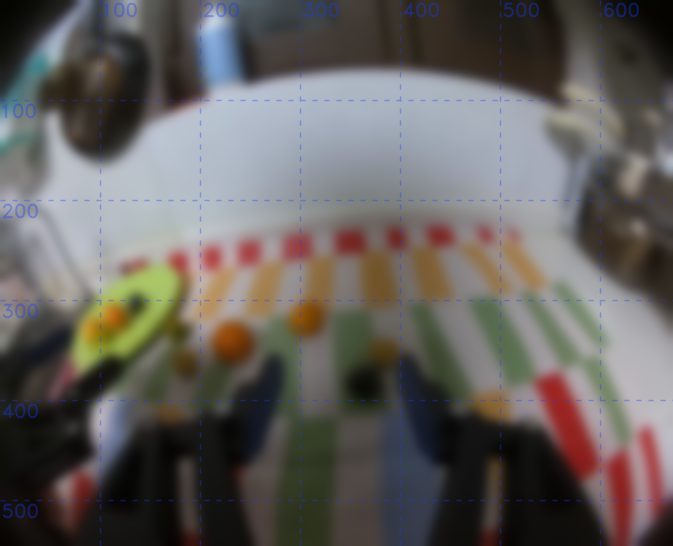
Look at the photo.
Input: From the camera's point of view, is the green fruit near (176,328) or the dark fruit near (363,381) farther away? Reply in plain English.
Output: Checking the dark fruit near (363,381) against the green fruit near (176,328), the farther from the camera turns out to be the green fruit.
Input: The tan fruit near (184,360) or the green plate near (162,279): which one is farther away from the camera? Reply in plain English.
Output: Of the tan fruit near (184,360) and the green plate near (162,279), the one sitting further away is the green plate.
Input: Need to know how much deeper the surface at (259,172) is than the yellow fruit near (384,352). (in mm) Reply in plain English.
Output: The range offset of the surface at (259,172) beyond the yellow fruit near (384,352) is 121 mm.
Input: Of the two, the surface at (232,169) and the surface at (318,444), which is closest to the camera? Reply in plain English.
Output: Of the surface at (232,169) and the surface at (318,444), nearest the camera position is the surface at (318,444).
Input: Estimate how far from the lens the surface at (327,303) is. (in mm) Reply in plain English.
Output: The scene depth at the surface at (327,303) is 280 mm.
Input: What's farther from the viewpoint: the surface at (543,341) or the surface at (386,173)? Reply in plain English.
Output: Of the surface at (543,341) and the surface at (386,173), the one farther from the camera is the surface at (386,173).
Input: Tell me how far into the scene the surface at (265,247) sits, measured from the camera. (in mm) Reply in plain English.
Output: Seen from the camera, the surface at (265,247) lies at a depth of 364 mm.
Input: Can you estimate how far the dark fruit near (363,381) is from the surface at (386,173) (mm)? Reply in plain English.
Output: The real-world distance between the surface at (386,173) and the dark fruit near (363,381) is approximately 280 mm.
